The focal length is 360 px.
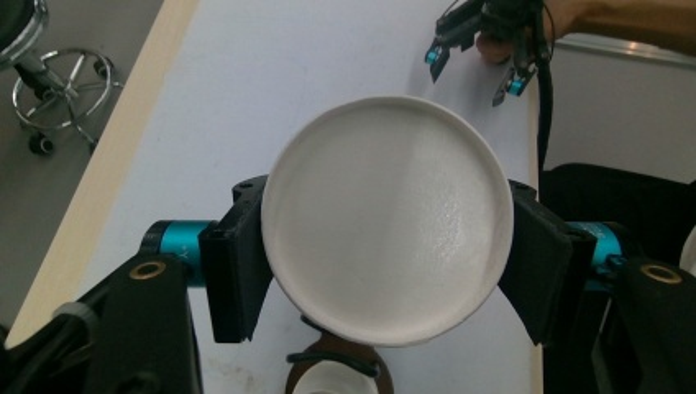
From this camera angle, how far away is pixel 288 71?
503 mm

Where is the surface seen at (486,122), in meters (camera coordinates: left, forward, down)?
(-0.179, 0.461, -0.097)

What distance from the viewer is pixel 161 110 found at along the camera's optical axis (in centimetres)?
49.0

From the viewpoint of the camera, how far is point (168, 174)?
45.2 cm

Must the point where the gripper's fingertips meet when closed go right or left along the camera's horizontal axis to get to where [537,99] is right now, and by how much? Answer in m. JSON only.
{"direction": "right", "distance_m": 0.242}

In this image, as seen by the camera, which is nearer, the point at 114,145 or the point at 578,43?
the point at 114,145

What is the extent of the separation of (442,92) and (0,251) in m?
1.385

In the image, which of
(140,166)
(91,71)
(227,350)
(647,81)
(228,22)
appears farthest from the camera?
(91,71)

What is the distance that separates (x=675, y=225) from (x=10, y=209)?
168.4 centimetres

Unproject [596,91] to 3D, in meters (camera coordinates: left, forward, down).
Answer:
(-0.822, 1.169, -0.351)

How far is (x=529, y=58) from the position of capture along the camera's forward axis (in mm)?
382

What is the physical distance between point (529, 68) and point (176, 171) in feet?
1.427

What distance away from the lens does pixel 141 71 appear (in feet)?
1.703

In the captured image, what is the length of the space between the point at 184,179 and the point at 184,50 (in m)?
0.215

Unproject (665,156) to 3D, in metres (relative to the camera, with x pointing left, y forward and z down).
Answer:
(-0.962, 1.072, -0.122)

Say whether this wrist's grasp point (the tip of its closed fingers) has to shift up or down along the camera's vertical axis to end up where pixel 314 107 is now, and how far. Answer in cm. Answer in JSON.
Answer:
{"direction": "up", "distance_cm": 12.8}

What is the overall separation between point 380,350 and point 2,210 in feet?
4.558

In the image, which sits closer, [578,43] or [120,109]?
[120,109]

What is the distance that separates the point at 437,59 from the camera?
42.2 centimetres

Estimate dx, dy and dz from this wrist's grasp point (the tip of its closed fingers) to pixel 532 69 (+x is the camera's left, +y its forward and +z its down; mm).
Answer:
(-191, 271, -146)

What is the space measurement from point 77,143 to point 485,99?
133.5 cm

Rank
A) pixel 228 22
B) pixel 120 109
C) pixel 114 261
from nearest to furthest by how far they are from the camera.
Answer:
pixel 114 261
pixel 120 109
pixel 228 22

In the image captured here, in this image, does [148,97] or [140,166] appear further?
[148,97]

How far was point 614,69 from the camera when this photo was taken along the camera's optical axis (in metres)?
1.197

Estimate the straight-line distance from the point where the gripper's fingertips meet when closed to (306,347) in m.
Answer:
0.302

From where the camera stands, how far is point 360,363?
0.248 metres

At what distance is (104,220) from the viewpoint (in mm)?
433
